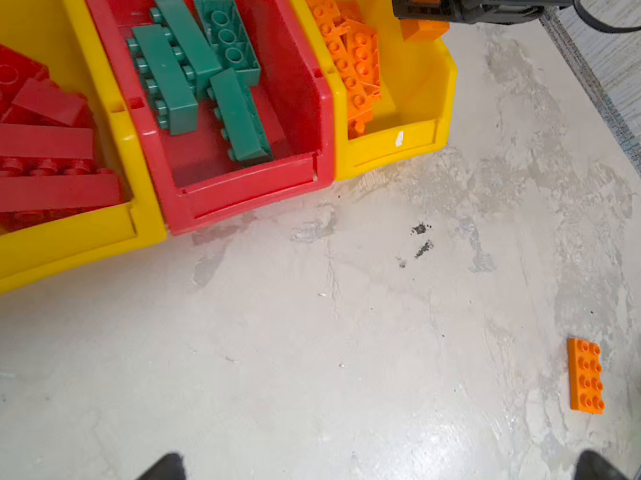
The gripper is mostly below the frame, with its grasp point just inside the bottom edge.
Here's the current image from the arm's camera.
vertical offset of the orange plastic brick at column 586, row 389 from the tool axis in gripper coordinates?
20.0 centimetres down
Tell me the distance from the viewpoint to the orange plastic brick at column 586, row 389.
38.0 centimetres
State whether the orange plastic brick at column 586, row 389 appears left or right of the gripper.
right
